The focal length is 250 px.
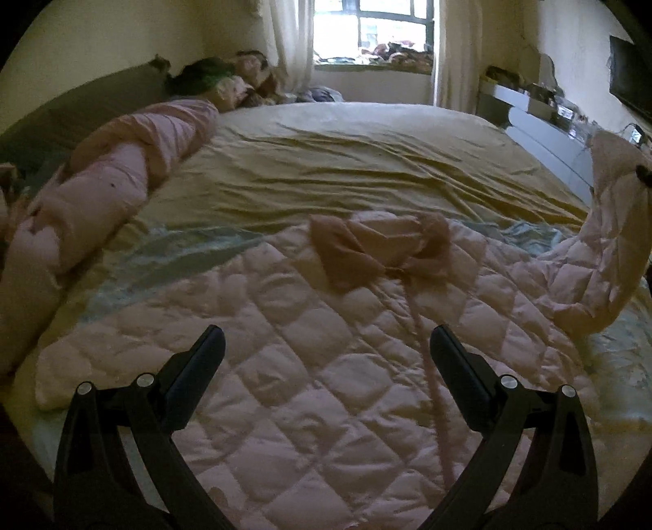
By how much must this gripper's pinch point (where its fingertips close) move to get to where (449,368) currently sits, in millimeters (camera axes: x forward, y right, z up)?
(-44, 50, -9)

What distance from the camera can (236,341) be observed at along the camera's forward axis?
0.28 metres

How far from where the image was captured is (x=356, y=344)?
0.28 m

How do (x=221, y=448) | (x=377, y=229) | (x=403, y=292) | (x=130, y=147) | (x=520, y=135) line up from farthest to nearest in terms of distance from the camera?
(x=520, y=135)
(x=130, y=147)
(x=377, y=229)
(x=403, y=292)
(x=221, y=448)

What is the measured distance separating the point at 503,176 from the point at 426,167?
263 mm

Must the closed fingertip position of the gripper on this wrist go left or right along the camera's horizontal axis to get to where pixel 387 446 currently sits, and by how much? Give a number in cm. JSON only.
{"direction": "right", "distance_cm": 6.1}

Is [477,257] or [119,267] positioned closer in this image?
[477,257]

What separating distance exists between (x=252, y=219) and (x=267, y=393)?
352mm

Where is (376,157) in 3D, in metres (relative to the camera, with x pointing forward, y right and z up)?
(0.665, 0.146, 0.289)

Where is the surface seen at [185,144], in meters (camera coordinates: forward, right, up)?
(0.762, -0.521, 0.428)

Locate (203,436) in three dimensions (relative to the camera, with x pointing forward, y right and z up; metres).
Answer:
(0.192, -0.128, -0.186)

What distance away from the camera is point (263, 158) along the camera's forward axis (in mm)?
726

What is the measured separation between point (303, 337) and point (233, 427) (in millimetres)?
136

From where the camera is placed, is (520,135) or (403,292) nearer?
(403,292)

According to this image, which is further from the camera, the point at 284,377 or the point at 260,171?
the point at 260,171

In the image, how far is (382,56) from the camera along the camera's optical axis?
6.266ft

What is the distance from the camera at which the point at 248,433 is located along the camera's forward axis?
20.3 centimetres

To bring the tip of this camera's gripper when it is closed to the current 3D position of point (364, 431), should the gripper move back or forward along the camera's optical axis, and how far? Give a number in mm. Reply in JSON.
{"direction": "forward", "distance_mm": 72}

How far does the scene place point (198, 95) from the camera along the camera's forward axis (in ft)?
4.24

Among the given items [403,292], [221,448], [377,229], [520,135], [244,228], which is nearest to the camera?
[221,448]

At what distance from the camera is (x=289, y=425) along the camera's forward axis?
0.692 feet

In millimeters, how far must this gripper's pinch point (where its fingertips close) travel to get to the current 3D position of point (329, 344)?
164

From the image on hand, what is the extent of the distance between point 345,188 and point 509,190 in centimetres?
45.5

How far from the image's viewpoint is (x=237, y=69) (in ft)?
4.63

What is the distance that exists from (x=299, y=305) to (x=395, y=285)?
131mm

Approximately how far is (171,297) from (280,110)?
4.204 ft

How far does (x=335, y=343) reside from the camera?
282 millimetres
